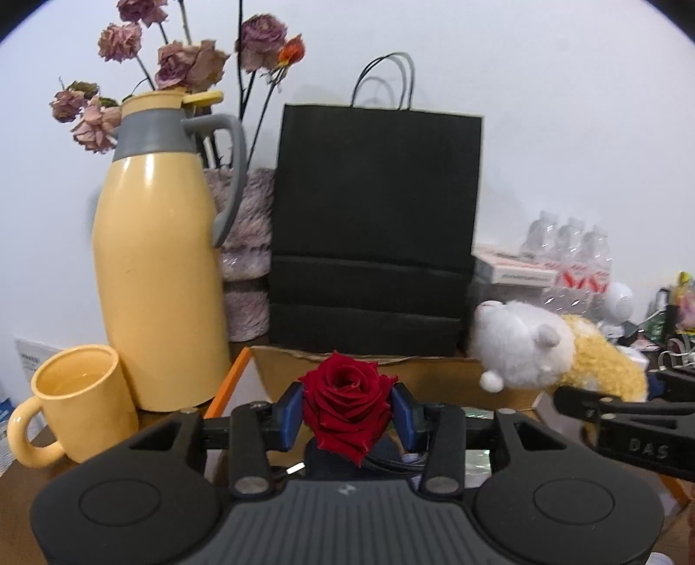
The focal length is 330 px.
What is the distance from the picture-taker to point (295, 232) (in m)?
0.397

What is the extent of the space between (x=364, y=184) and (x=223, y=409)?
29.2 centimetres

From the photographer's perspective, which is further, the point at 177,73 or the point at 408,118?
the point at 408,118

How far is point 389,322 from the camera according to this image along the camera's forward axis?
41.2 cm

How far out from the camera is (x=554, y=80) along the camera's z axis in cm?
40.3

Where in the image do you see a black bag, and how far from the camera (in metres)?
(373,226), 0.388 metres

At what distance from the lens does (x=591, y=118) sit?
41.3 centimetres

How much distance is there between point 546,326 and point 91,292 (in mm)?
782

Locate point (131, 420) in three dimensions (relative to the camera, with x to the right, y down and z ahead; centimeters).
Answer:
(-20.0, 12.1, 22.8)

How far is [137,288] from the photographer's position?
241 mm

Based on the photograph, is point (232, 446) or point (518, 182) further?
point (518, 182)

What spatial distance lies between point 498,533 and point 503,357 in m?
0.131

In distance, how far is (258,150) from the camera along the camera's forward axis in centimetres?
46.7

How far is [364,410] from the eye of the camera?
127 mm

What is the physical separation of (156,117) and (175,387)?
25.7 cm

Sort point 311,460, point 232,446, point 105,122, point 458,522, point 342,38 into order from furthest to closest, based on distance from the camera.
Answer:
point 342,38 > point 105,122 > point 311,460 > point 232,446 > point 458,522

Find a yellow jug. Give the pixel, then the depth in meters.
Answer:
(158, 265), 0.246 meters

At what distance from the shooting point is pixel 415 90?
43.5 cm

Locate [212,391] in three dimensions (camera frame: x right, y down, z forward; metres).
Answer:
(-0.142, 0.112, 0.304)

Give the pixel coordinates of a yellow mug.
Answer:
[75,405]
